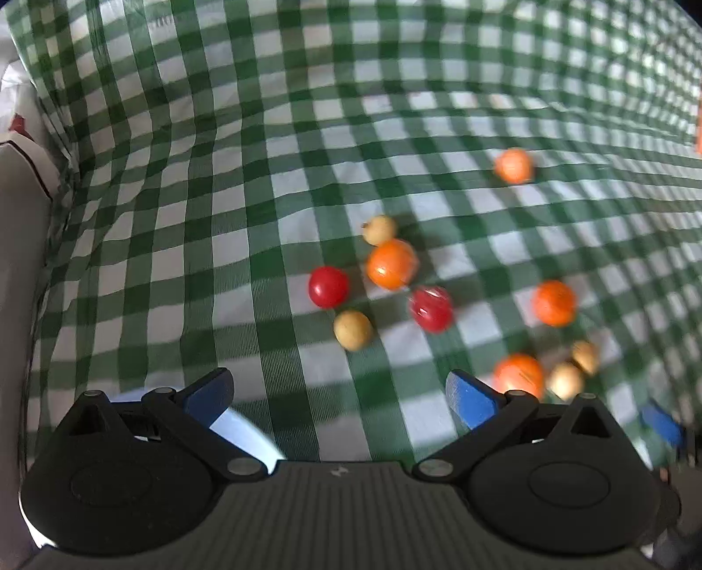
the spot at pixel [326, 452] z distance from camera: 18.7cm
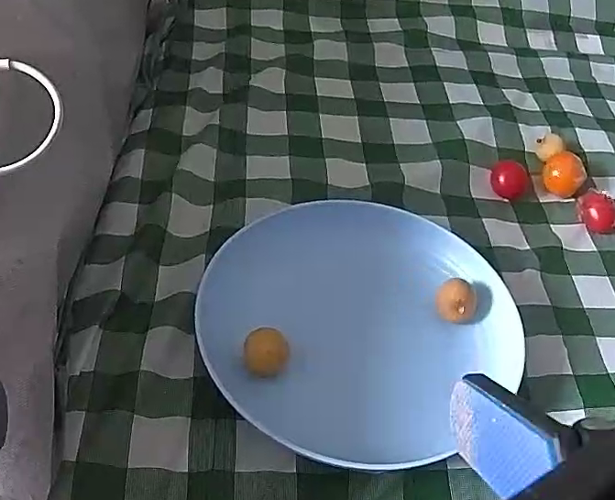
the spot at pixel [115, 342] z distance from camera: 36.8cm
